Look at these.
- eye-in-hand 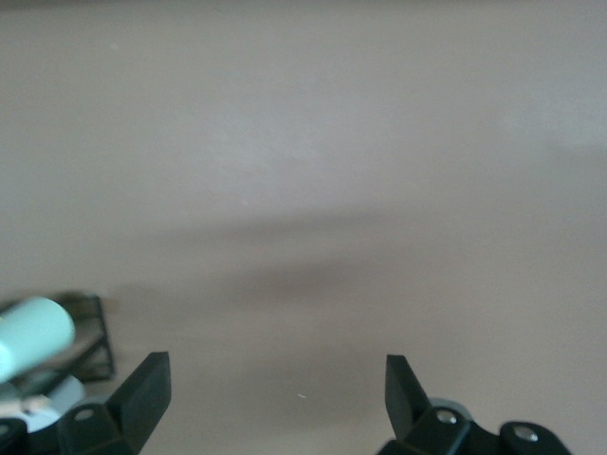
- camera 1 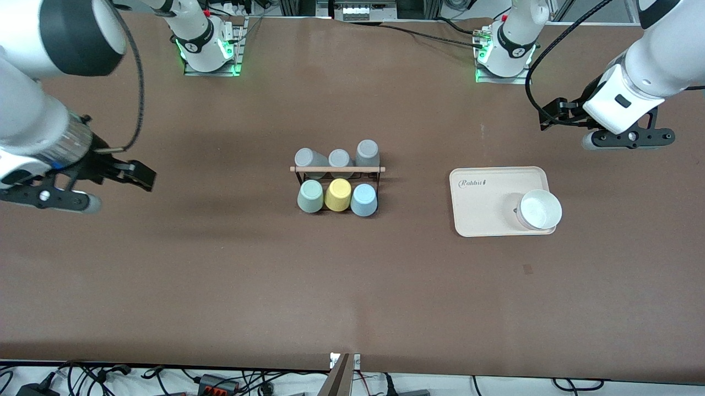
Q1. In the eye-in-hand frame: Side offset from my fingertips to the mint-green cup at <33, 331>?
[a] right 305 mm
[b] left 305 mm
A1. [b]

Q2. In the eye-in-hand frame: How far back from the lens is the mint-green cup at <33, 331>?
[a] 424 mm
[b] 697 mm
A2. [a]

